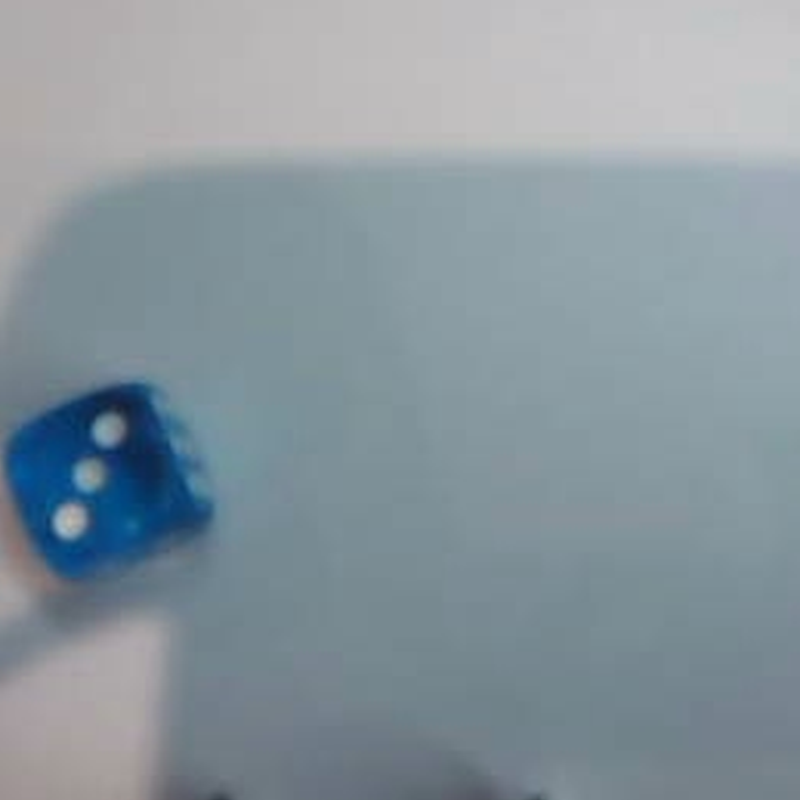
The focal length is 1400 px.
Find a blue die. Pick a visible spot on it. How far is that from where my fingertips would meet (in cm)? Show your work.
Where the fingertips would meet: pixel (377, 799), depth ≈ 9.6 cm
Blue die: pixel (103, 471), depth ≈ 10.3 cm
Forward = object depth - fingertip depth = 10.3 - 9.6 = 0.7 cm
Right of the fingertips ≈ -2.1 cm
Down from the fingertips ≈ -2.1 cm
Straight-line distance = sqrt(forward^2 + right^2 + down^2) = sqrt(0.7^2 + (-2.1)^2 + (-2.1)^2) = 3.1 cm
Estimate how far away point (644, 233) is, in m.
0.119
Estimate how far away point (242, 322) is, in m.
0.117
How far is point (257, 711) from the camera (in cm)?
11.0
